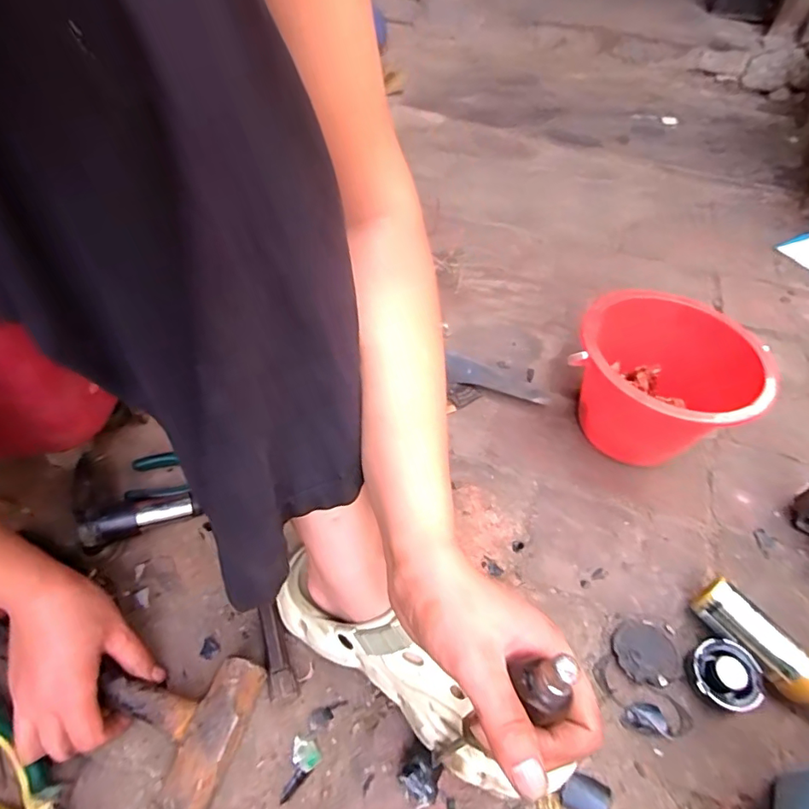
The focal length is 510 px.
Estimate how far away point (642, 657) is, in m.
0.438
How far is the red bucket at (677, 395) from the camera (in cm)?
55.4
